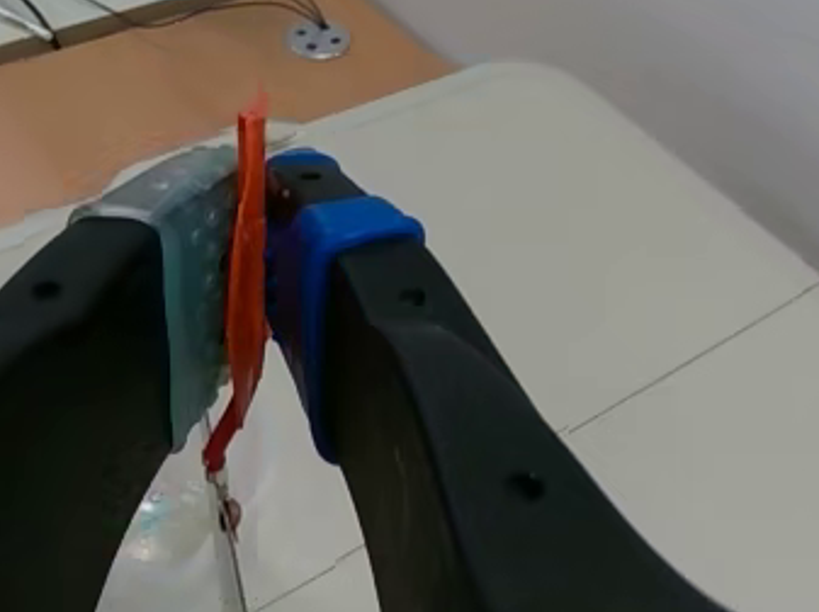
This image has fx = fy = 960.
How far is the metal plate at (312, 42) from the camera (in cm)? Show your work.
Physical size ≈ 7.3 cm
Edges: (287, 41), (351, 41)
Apparent size = 351 - 287 = 64 px
Distance from the camera = focal length * physical size / apparent size = 960 * 7.3 / 64 = 109.5 cm
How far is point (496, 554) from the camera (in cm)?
6.0
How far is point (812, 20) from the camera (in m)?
0.674
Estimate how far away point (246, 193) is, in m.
0.120
